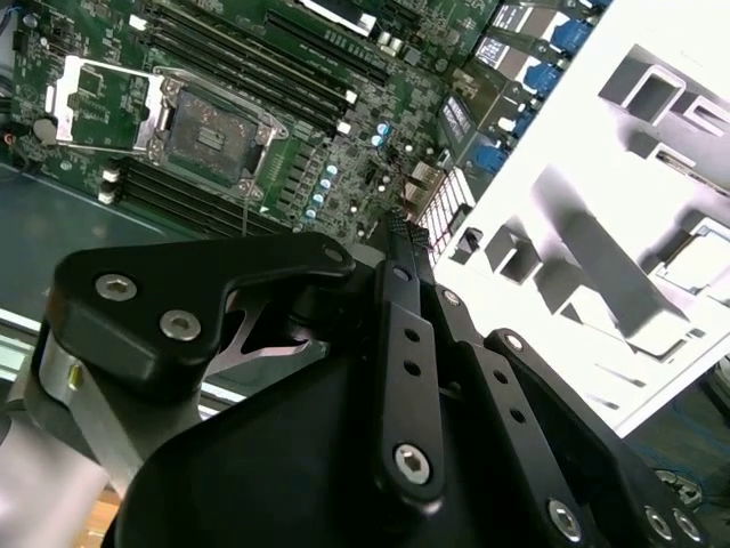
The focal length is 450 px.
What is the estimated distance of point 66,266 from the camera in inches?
2.84

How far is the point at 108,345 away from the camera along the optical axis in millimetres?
68

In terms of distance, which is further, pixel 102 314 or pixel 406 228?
pixel 406 228

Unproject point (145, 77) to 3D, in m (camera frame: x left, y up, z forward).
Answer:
(0.153, 0.137, 0.316)

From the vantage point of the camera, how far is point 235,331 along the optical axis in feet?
0.31

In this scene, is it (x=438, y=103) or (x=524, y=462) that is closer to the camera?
(x=524, y=462)

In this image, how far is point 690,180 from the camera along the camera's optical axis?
1.180 feet

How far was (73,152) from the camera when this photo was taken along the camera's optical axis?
351mm

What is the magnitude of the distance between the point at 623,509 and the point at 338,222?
1.032 ft

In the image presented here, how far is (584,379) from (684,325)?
0.24 meters

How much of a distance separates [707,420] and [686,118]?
6.112 ft

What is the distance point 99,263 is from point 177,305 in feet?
0.05

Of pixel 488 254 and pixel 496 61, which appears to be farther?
pixel 488 254

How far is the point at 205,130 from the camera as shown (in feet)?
1.11

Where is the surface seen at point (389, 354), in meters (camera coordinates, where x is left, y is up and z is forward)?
(-0.005, -0.015, 0.082)

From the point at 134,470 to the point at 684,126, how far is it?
0.41m

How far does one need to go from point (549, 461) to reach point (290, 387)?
0.147 feet

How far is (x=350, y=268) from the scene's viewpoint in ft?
0.37

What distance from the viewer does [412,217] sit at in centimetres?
33.9

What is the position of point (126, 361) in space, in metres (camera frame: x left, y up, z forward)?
(0.036, -0.013, 0.068)

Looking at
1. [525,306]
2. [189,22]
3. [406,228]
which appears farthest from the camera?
[525,306]

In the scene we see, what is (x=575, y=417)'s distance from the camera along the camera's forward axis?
96 millimetres

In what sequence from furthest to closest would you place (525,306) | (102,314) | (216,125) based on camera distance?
(525,306), (216,125), (102,314)
